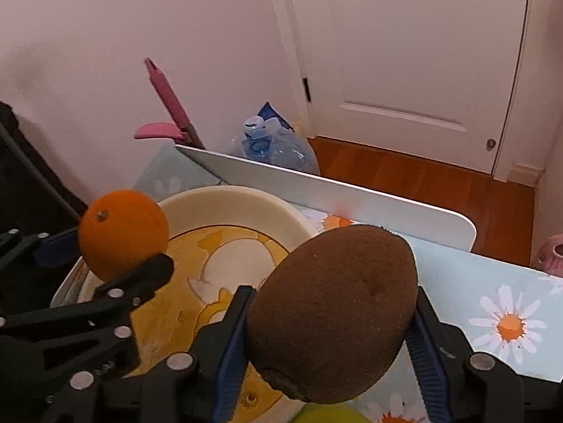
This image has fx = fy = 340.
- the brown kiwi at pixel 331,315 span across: 4.4 cm
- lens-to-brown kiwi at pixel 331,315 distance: 8.8 cm
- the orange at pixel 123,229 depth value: 16.1 cm
